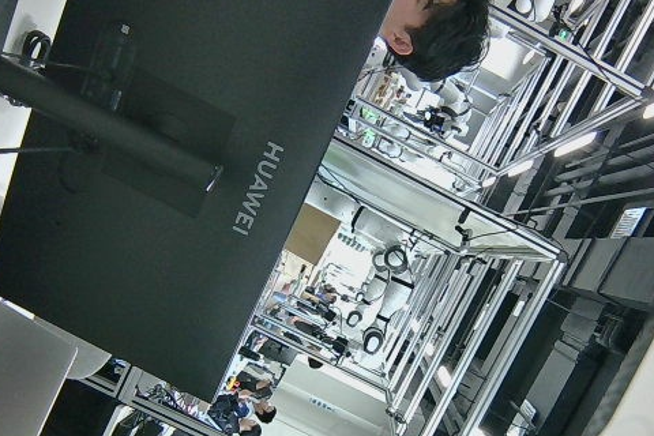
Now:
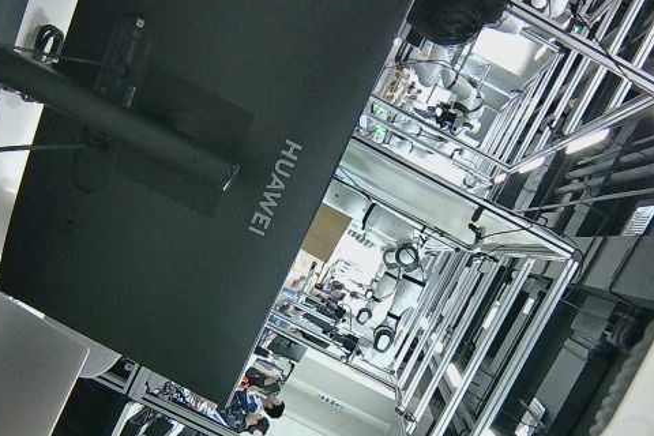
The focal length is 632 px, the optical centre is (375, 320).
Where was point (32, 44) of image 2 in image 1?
[19, 49]
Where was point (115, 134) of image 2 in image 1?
[101, 136]
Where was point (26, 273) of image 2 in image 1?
[15, 274]
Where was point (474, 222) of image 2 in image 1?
[461, 224]
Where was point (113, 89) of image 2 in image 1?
[100, 93]
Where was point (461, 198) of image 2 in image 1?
[448, 200]
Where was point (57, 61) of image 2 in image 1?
[45, 67]
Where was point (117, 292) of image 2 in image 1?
[105, 291]
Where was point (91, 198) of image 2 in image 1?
[79, 199]
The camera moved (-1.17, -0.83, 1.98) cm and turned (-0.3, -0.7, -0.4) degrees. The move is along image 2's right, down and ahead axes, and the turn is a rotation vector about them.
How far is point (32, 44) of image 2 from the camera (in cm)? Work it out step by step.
In image 1: (19, 49)
Lens distortion: small
Corrected for the turn = (19, 49) rotated by (0.3, 0.7, 0.4) degrees = (30, 44)
Parallax in x = 30 - 32 = -2 px, too small to triangulate
Depth ~ 78.0 cm
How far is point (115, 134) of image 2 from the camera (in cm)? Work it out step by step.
In image 1: (101, 136)
Lens distortion: small
Corrected for the turn = (101, 136) rotated by (0.3, 0.7, 0.4) degrees = (111, 131)
Parallax in x = 111 - 115 = -4 px, too small to triangulate
Depth ~ 60.0 cm
